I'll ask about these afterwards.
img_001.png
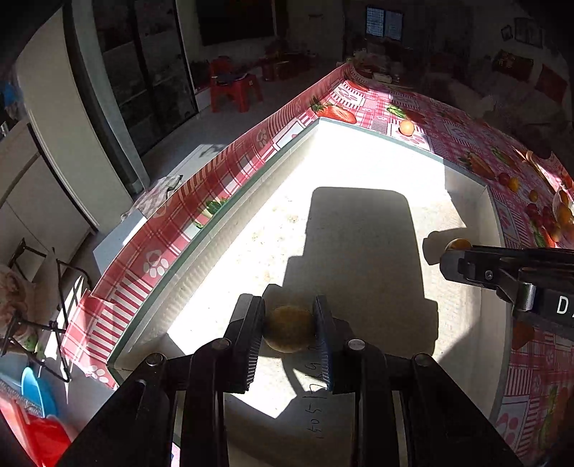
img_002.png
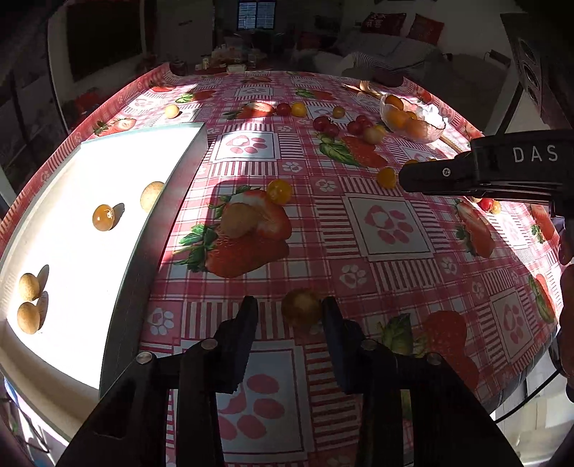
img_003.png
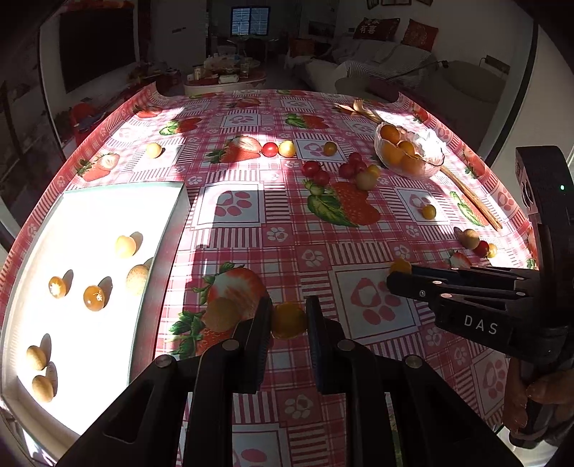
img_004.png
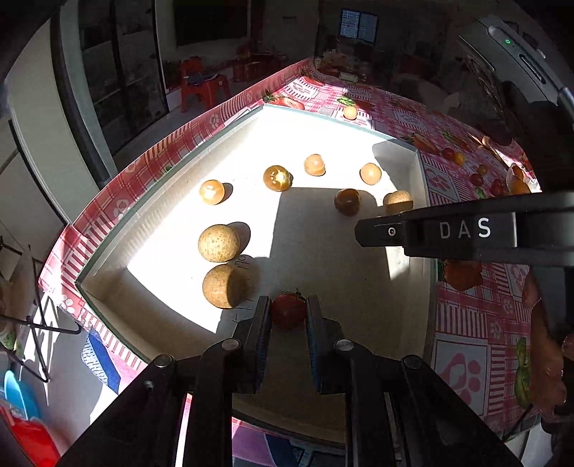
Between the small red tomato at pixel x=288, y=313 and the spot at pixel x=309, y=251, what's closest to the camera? the small red tomato at pixel x=288, y=313
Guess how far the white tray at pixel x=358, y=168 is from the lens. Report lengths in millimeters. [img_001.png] roughly 208 millimeters
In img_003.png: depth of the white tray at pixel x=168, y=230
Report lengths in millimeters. roughly 164 millimeters
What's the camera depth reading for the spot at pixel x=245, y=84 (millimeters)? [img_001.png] roughly 1543 millimeters
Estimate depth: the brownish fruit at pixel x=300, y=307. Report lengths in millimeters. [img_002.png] roughly 113 millimeters
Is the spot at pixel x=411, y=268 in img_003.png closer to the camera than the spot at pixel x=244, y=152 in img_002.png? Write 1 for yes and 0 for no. 1
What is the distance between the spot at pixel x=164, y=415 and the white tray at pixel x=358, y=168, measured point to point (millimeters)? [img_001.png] roughly 234 millimeters
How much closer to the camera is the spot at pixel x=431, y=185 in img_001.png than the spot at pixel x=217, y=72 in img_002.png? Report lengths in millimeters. 1077 millimeters
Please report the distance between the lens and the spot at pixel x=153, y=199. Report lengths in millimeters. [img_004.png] roughly 145 millimeters
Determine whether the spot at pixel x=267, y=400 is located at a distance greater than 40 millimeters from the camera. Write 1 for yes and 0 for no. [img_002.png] 1
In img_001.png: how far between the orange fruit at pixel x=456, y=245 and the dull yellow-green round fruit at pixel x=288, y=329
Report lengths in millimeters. roughly 117 millimeters
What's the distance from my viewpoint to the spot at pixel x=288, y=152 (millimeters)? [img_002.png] roughly 226 millimeters
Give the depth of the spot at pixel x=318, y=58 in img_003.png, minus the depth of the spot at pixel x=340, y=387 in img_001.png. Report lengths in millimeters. 2366 millimeters
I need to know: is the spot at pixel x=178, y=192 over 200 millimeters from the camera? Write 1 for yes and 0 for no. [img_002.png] 0
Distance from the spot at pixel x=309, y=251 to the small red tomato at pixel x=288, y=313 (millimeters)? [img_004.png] roughly 59 millimeters
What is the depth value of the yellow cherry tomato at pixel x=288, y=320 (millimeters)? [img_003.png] roughly 112 millimeters
